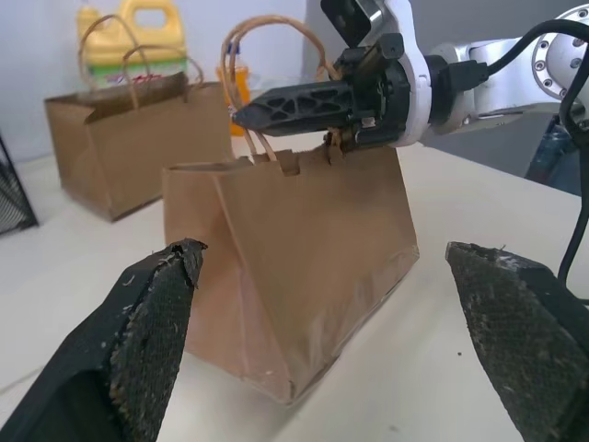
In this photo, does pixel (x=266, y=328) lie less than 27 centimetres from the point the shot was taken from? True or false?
True.
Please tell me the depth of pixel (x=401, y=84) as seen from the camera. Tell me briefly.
The camera is separated from pixel (x=401, y=84) by 21.7 centimetres.
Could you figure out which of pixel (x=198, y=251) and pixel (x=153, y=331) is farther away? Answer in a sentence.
Seen from the camera, of pixel (x=198, y=251) and pixel (x=153, y=331) the further one is pixel (x=198, y=251).
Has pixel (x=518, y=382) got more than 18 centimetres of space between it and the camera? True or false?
False.
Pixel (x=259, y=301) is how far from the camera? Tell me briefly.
The camera's distance to pixel (x=259, y=301) comes out to 18.2 centimetres.
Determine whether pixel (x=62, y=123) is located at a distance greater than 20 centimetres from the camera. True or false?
True.
